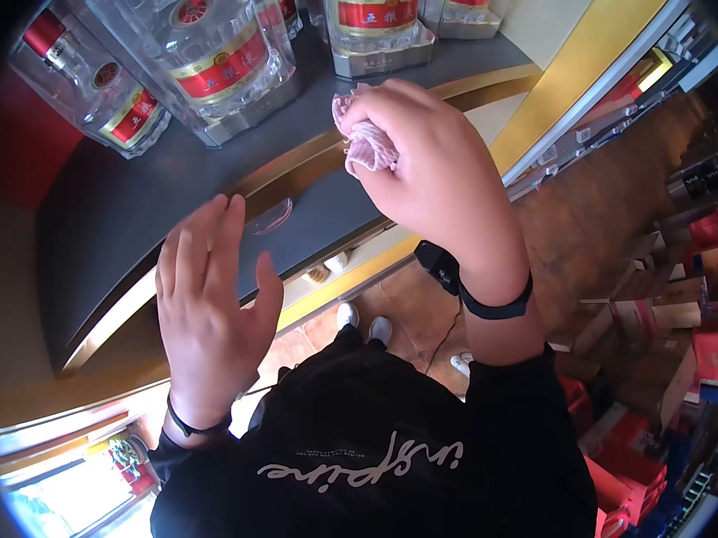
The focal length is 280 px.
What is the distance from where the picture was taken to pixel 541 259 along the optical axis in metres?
1.50

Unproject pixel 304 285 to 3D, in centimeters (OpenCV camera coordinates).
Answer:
(-19.2, 5.7, 95.7)

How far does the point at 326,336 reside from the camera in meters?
1.51

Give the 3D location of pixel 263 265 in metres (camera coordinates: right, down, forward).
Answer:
(-0.076, -0.002, 0.209)

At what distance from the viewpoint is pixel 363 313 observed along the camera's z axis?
59.27 inches

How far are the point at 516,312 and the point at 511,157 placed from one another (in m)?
0.31

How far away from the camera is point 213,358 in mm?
171

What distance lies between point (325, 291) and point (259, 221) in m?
0.44

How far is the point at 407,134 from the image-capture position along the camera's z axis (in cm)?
14.5

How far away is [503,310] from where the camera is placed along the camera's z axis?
21.5 cm

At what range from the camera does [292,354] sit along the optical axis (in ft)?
4.96

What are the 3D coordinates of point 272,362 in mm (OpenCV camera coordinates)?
(-503, 543, 1489)

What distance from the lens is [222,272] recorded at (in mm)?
169

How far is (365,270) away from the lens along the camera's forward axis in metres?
1.00
